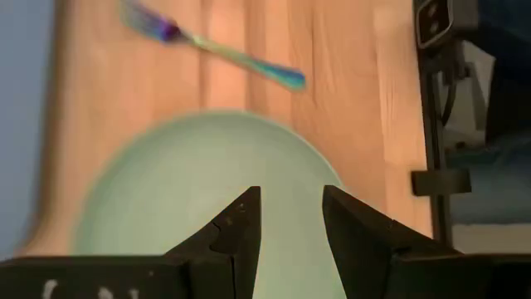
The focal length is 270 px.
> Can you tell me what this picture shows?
A black two-fingered gripper is above a wooden table with a pale green round plate and a shiny multicoloured fork on it.
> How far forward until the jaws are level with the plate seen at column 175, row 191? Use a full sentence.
Projected onto the approach axis, the distance from the fingertips to the plate seen at column 175, row 191 comes to 14.1cm.
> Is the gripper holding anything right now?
No, its black jaws are open with nothing gripped between them.
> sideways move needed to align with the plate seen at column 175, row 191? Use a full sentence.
Laterally, the plate seen at column 175, row 191 lies away from the gripper tips by 10.3cm to the left.
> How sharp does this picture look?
It's rather blurry, with the plate and the fork looking soft.
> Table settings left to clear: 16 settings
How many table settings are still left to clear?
16 settings
